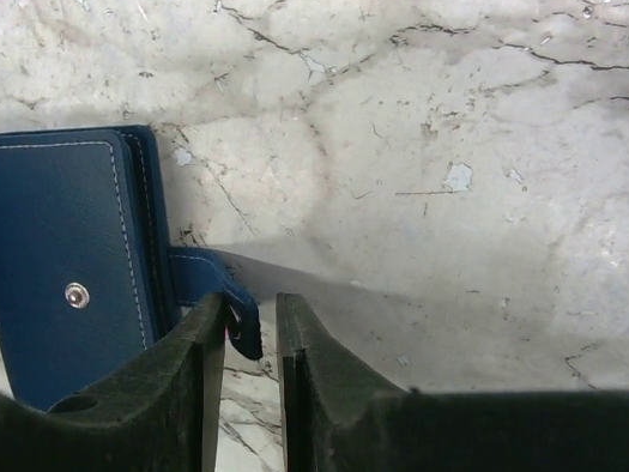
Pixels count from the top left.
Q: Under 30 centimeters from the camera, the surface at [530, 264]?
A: Yes.
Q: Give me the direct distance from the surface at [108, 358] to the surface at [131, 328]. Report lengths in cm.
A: About 1.7 centimeters.
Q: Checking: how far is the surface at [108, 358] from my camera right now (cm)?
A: About 17.0 centimeters.
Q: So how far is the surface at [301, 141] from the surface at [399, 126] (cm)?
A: About 2.8 centimeters.
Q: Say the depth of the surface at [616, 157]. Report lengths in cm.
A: About 12.9 centimeters.
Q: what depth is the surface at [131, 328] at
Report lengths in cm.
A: About 16.4 centimeters.
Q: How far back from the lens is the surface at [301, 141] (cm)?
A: About 15.0 centimeters.
